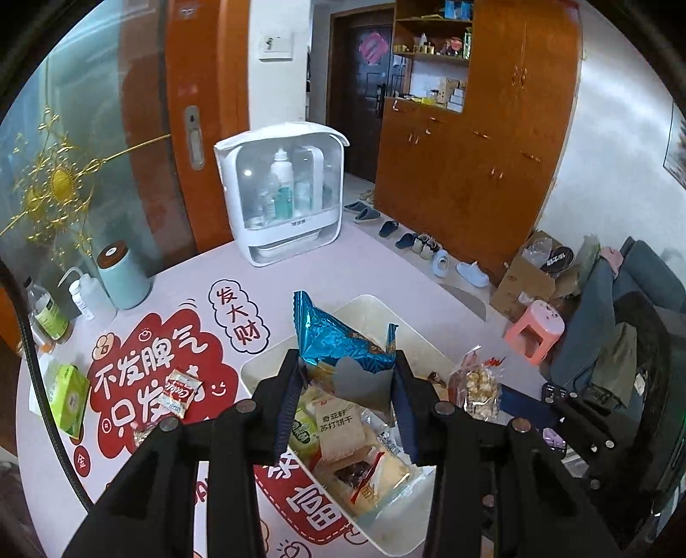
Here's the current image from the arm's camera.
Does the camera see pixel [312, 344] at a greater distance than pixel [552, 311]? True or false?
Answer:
false
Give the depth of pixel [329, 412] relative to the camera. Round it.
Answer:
33 cm
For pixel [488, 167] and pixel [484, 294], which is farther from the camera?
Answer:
pixel [484, 294]
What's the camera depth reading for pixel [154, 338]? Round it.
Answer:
43 cm
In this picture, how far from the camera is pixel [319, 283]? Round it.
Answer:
57 cm
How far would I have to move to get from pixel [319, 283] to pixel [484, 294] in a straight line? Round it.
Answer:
148 cm
